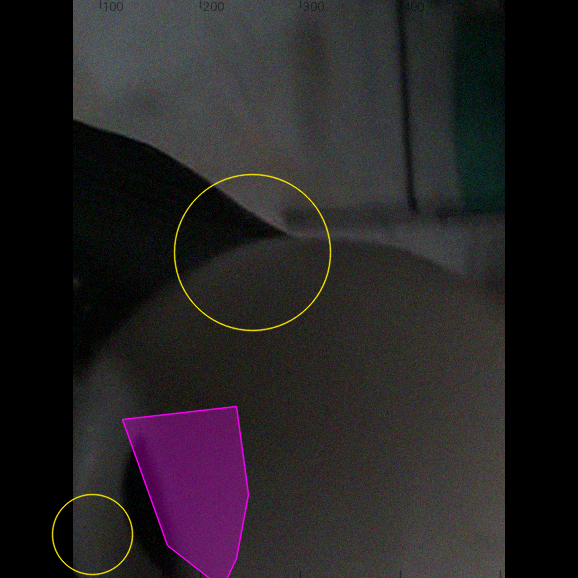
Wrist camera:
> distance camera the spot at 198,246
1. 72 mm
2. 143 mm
1
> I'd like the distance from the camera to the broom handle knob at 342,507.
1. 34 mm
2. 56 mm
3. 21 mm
2
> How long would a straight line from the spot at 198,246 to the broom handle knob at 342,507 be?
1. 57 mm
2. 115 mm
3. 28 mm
3
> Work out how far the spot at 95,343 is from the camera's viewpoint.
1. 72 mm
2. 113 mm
1
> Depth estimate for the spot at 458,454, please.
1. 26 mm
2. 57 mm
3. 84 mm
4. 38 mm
2
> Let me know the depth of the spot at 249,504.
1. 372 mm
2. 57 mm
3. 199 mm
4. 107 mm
2
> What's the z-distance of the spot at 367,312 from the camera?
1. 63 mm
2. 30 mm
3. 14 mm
1
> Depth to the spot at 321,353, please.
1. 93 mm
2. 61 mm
2
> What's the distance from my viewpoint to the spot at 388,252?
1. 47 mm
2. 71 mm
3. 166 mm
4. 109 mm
2
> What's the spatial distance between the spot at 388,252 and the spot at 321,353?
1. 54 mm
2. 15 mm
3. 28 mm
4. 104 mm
2
